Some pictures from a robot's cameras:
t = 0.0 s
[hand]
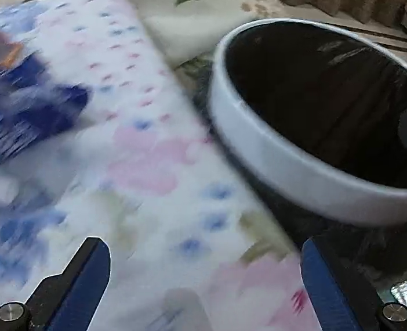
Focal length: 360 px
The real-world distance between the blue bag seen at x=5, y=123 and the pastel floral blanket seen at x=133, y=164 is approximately 78 millimeters.
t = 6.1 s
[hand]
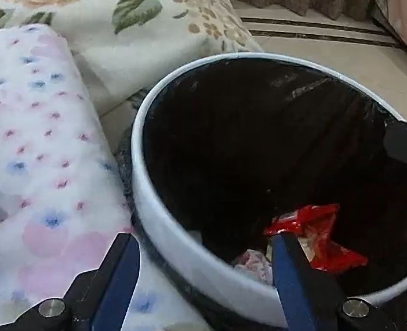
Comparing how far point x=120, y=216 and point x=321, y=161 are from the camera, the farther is point x=321, y=161.
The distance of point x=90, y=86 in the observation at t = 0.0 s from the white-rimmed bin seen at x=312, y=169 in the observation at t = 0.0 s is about 171 millimeters.
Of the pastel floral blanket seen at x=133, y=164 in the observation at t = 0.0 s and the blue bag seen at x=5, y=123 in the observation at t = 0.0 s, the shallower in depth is the blue bag.
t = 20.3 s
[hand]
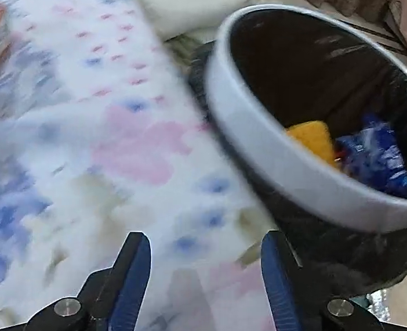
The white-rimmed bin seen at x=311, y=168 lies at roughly 169 millimeters from the camera.
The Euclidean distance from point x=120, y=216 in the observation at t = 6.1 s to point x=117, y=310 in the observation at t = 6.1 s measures 106 millimeters.
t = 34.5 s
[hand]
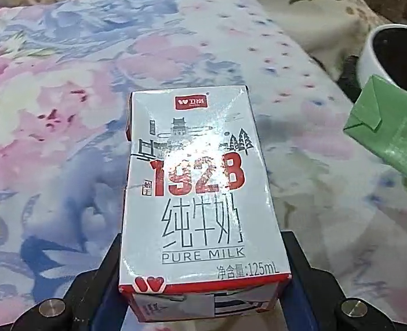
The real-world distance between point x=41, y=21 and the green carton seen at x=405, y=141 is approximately 349 millimeters.
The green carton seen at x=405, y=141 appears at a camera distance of 139 millimeters.
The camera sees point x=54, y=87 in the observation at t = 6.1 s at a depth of 266 millimeters.
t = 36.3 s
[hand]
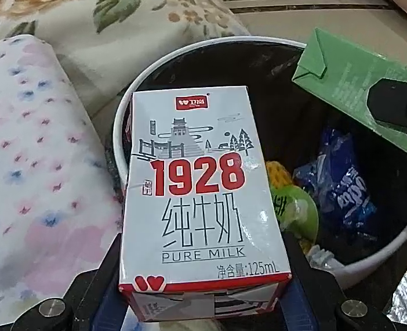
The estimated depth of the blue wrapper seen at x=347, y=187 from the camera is 228 millimeters.
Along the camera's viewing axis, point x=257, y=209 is 106 millimeters out.
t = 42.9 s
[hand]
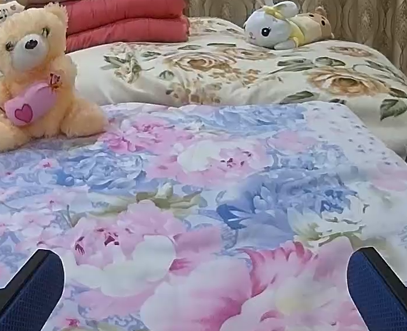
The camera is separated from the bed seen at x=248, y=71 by 798 millimeters.
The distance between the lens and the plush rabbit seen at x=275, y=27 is 980 millimeters.
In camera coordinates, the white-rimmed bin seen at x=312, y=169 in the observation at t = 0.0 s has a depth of 176 millimeters.
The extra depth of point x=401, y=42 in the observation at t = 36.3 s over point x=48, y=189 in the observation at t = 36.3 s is 1063 millimeters.
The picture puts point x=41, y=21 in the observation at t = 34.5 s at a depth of 327 millimeters.
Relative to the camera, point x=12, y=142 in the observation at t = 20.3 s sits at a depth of 172 millimeters.
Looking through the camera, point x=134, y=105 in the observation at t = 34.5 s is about 136 millimeters away.
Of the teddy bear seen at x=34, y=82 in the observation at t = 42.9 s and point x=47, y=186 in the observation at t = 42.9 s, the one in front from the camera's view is point x=47, y=186 in the observation at t = 42.9 s.
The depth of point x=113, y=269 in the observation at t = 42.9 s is 264 millimeters.
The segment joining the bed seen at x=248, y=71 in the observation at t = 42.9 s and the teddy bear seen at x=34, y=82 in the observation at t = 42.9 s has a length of 494 millimeters.
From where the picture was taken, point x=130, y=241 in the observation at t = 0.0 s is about 174 millimeters away.
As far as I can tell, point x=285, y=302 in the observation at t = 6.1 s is 100 millimeters from the camera.
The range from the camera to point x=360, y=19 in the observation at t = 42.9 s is 1517 millimeters.
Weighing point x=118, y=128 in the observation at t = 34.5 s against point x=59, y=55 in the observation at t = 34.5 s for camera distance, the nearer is point x=118, y=128 in the observation at t = 34.5 s.
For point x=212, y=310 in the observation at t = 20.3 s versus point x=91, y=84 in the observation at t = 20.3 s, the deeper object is point x=91, y=84 in the observation at t = 20.3 s.
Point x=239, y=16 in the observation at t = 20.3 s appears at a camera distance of 240 millimeters.
